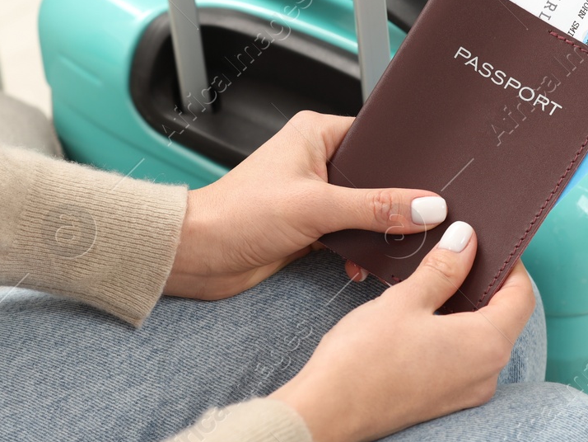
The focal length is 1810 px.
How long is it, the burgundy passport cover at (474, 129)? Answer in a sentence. Measured along its longest side, the burgundy passport cover at (474, 129) is about 141 mm.
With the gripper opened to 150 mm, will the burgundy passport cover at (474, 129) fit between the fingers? Yes.
